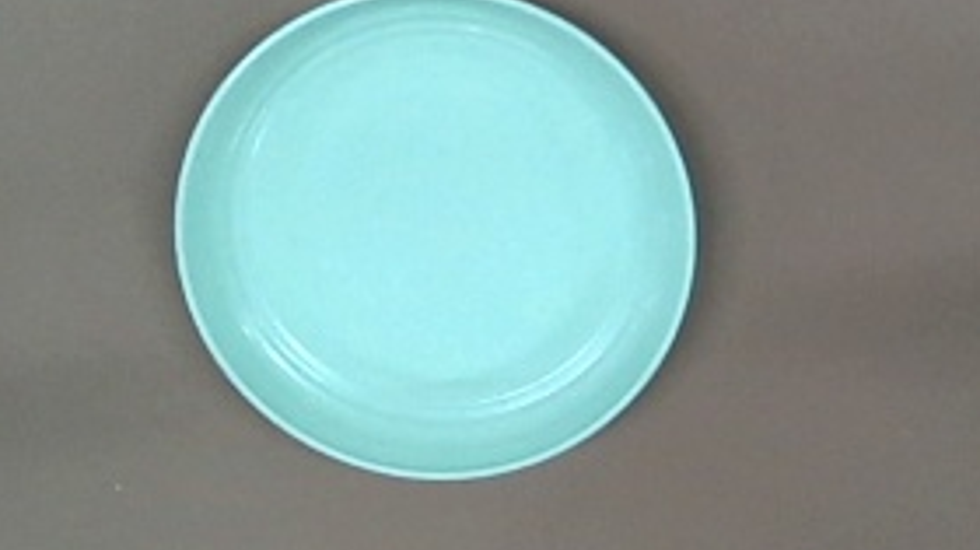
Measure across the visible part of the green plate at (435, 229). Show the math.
Physical span ≈ 19.9 cm
Edges: (176, 232), (698, 232)
Span in pixels = 698 - 176 = 522 px
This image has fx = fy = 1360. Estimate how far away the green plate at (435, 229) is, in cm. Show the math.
Depth = focal length · physical span / span in pixels = 1360 · 19.9 / 522 = 51.8 cm
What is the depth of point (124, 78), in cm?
51.9
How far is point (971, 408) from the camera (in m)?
0.571
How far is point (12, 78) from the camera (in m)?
0.518
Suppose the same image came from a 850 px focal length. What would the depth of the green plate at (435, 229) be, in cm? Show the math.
Depth = focal length · physical span / span in pixels = 850 · 19.9 / 522 = 32.4 cm
